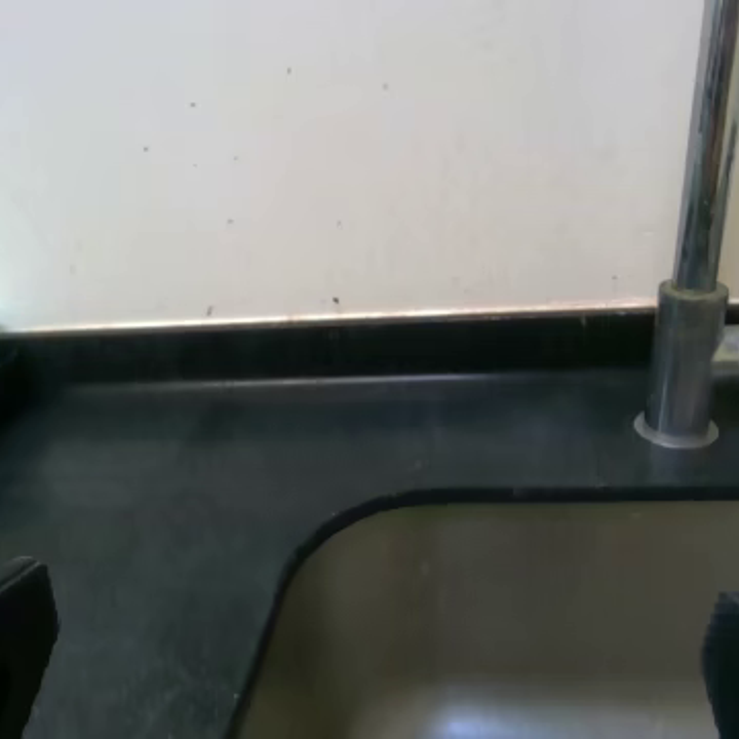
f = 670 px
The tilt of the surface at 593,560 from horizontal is 88 degrees.
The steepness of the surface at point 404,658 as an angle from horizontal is 84 degrees.
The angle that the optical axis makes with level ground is 27 degrees.
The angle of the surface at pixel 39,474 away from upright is 90 degrees.
